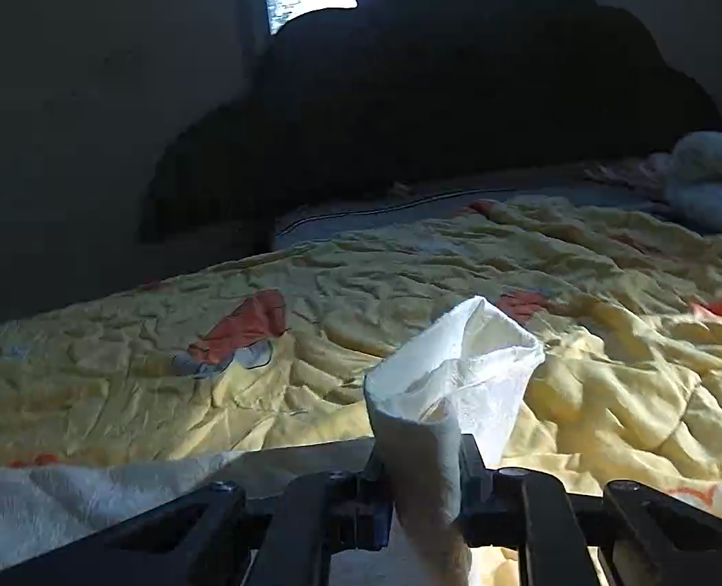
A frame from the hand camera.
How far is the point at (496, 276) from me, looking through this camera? 53 cm.
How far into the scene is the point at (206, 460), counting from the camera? 28 cm.
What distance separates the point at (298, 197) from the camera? 147 cm.
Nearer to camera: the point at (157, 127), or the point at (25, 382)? The point at (25, 382).
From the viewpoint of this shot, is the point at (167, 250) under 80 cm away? Nope.
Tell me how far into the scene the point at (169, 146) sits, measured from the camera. 140 cm.
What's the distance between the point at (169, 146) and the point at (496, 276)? 119 cm.
